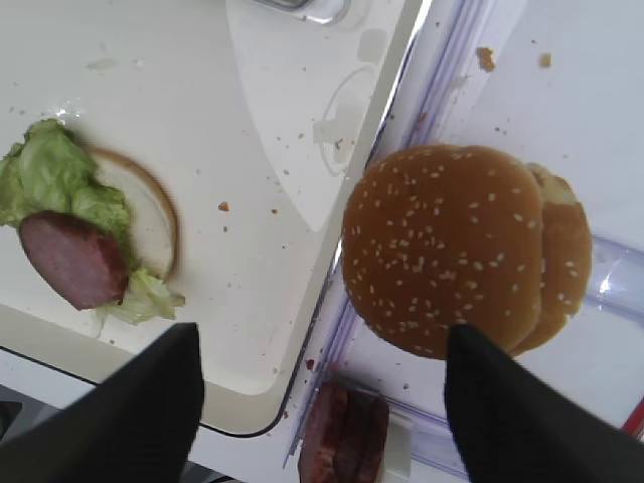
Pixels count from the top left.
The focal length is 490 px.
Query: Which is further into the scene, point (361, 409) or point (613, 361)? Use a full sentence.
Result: When point (361, 409) and point (613, 361) are compared by camera distance, the farther is point (613, 361).
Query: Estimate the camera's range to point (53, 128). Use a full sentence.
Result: Point (53, 128) lies at roughly 0.249 metres from the camera.
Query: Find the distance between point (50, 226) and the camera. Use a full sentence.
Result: Point (50, 226) sits 0.242 metres from the camera.
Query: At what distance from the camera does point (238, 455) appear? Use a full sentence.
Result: The photo places point (238, 455) at a depth of 0.067 metres.
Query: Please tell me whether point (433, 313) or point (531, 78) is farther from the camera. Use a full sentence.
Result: Between point (433, 313) and point (531, 78), the object deeper in the scene is point (531, 78).
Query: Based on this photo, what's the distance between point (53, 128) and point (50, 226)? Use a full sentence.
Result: The vector from point (53, 128) to point (50, 226) has a length of 0.050 metres.
